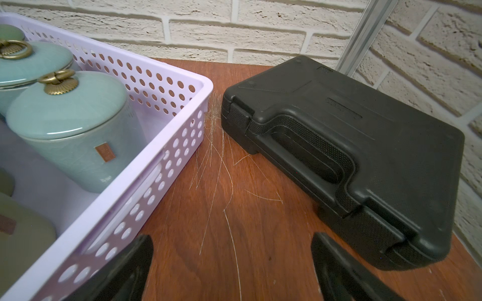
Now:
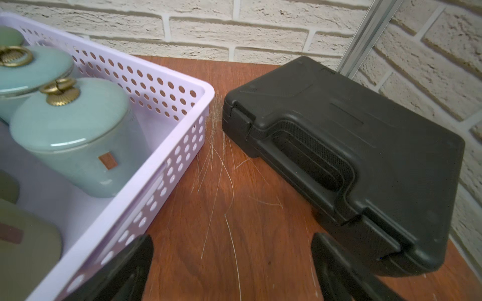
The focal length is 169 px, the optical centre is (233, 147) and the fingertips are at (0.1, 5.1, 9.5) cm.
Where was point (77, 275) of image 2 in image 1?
[70, 264]
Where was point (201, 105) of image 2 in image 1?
[199, 98]
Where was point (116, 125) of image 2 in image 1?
[114, 116]
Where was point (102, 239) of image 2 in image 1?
[95, 225]
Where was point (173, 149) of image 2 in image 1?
[170, 140]
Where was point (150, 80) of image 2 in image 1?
[149, 77]
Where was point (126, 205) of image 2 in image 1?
[121, 192]
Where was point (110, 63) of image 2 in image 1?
[110, 60]
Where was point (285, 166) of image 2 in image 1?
[285, 160]
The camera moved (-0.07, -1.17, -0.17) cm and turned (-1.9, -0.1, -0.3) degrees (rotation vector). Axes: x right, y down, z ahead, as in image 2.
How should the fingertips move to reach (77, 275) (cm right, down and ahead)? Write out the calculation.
Match in image 1: (70, 264)
Lens distortion: small
With the camera's turn undone = (70, 264) rotated by (1.9, 0.1, 0.3) degrees = (74, 255)
Disparity in y = 255 - 275 = -20 px
Pixels from centre = 255 - 147 = 108 px
Depth = (focal length * move down - pixels from centre * move ahead) / disparity = (169 * (-1.17) - 108 * (-0.17)) / (-20) = (-197.73 - (-18.36)) / (-20) = -179.37 / (-20) = 9.0 cm
Right of the camera: about -8.3 cm
Down from the camera: about 6.4 cm
Offset = (right, down, depth) - fingertips = (-8.3, 6.4, 9.0) - (0.1, 5.1, 9.5) = (-8.4, 1.3, -0.5) cm
Would closing now pinch that exact spot? no
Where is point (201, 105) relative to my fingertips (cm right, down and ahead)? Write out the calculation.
Match in image 1: (199, 98)
Lens distortion: small
With the camera's turn undone = (199, 98) rotated by (1.9, 0.1, 0.3) degrees = (199, 92)
Disparity in y = 92 - 105 = -13 px
Pixels from centre = 92 - 147 = -55 px
Depth = (focal length * move down - pixels from centre * move ahead) / disparity = (169 * (-1.17) - (-55) * (-0.17)) / (-13) = (-197.73 - 9.35) / (-13) = -207.08 / (-13) = 15.9 cm
Right of the camera: about -3.0 cm
Down from the camera: about -3.7 cm
Offset = (right, down, depth) - fingertips = (-3.0, -3.7, 15.9) - (0.1, 5.1, 9.5) = (-3.1, -8.8, 6.4) cm
Would closing now pinch that exact spot? no
